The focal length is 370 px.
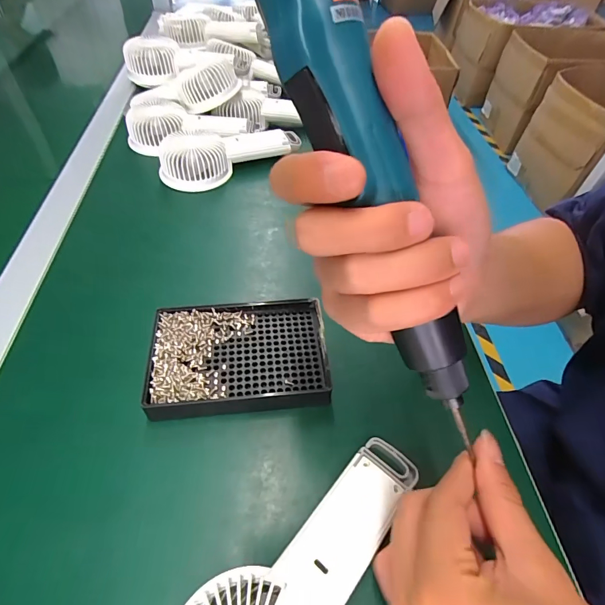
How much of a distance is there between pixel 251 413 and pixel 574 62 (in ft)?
6.639

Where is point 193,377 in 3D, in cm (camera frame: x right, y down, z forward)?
(-8.3, 5.7, 28.2)

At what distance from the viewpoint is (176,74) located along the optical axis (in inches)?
20.85

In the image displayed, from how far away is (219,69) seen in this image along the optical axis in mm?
482

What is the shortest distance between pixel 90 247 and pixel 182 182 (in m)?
0.129

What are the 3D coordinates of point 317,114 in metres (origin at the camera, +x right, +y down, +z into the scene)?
(0.006, -0.069, 0.138)

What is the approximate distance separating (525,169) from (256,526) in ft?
6.072

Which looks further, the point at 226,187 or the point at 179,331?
the point at 226,187

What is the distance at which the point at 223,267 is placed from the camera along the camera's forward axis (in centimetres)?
37.7

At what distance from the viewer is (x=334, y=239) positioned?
0.144 m

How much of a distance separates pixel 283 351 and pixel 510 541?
18.7 centimetres

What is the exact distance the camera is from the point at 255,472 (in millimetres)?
259

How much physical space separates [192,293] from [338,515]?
0.230 m

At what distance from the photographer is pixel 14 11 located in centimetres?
123.0

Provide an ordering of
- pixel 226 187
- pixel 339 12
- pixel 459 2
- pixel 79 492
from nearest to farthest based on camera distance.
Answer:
pixel 339 12, pixel 79 492, pixel 226 187, pixel 459 2

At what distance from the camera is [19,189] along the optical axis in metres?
1.272

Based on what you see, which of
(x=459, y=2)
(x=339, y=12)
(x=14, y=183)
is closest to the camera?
(x=339, y=12)

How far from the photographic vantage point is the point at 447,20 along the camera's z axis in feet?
6.856

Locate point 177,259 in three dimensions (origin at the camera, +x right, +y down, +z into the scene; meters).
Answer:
(-0.131, -0.045, 0.387)

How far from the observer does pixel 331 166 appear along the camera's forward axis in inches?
5.20

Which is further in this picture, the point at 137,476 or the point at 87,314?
the point at 87,314

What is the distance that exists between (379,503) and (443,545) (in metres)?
0.071

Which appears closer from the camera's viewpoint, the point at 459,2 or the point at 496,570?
the point at 496,570
